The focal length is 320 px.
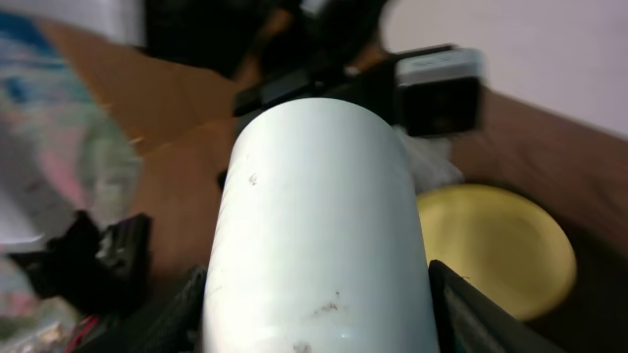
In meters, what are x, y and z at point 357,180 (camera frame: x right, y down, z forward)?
(0.013, 0.002, 0.090)

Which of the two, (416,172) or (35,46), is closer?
(416,172)

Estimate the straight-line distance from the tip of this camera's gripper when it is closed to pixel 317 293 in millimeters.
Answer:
26

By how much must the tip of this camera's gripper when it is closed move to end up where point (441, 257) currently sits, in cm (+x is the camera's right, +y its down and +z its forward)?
(15.7, 6.5, 28.8)

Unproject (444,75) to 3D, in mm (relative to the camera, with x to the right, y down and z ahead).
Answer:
(65, -48, 154)

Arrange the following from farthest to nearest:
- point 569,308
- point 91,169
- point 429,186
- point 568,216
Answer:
point 91,169 > point 429,186 > point 568,216 > point 569,308

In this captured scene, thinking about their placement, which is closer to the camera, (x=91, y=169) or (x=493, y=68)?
(x=493, y=68)

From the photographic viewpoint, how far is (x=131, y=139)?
38.15 inches

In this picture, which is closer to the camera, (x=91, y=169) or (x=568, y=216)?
(x=568, y=216)

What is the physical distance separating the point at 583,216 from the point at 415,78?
359mm

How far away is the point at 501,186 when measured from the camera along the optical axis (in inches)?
17.54

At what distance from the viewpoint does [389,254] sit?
8.1 centimetres

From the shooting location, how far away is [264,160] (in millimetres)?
96

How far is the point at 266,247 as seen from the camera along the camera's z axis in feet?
0.259

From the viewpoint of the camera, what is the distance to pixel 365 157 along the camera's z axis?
9.7cm

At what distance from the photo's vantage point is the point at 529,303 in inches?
12.34

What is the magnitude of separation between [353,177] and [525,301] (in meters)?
0.328

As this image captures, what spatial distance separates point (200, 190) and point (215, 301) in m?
0.640

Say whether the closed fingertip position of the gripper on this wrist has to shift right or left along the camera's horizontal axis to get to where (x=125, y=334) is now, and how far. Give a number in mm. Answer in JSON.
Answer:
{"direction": "left", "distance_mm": 35}

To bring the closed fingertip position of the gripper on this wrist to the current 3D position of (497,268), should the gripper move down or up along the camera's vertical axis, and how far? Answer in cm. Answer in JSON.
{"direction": "down", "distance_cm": 6.9}

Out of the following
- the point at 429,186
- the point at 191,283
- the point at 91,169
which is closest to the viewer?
the point at 191,283

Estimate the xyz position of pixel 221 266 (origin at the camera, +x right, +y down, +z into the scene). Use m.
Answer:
(-0.024, 0.024, 0.084)

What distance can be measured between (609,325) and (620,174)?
223mm

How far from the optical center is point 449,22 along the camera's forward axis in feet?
2.206

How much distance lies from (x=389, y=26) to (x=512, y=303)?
812 millimetres

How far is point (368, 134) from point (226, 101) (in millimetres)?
945

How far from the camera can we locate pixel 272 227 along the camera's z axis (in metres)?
0.081
